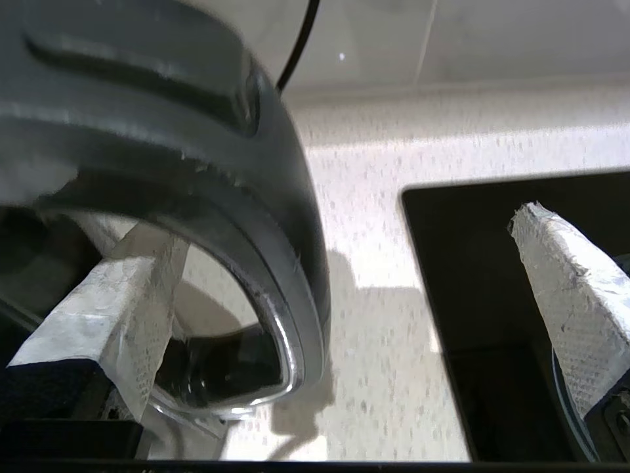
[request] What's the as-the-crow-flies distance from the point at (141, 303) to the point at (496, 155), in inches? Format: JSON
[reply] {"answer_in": 13.5}
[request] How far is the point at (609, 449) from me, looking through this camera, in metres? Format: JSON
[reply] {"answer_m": 0.082}
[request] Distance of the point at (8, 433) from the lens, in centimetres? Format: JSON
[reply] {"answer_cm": 6.5}
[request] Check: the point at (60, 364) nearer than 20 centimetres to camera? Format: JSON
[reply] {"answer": true}
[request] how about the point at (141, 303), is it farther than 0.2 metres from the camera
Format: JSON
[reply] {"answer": false}
